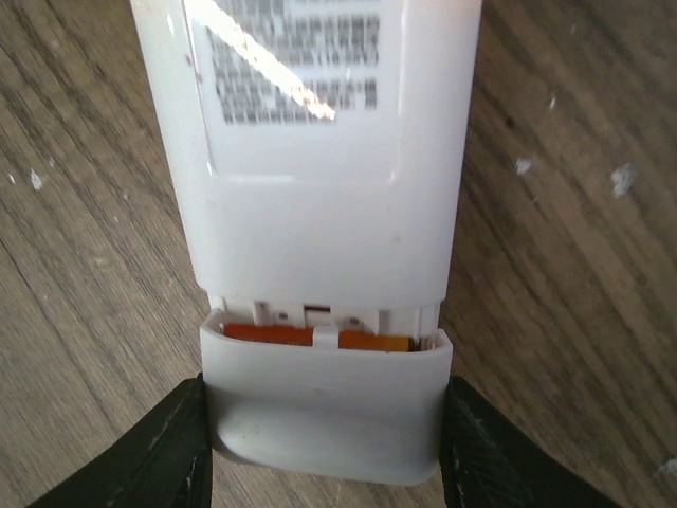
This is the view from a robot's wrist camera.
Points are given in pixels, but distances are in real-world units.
### How far is the spot at (523, 389) located from the spot at (601, 198)?
About 5.3 centimeters.

### How far is the spot at (229, 235) located from the spot at (519, 449)?
About 6.0 centimeters.

### How far is the spot at (641, 48) located from the spot at (646, 179)?
About 3.2 centimeters.

### Say whether the spot at (646, 179) is located less than 5 centimeters from the camera that shot this.
No

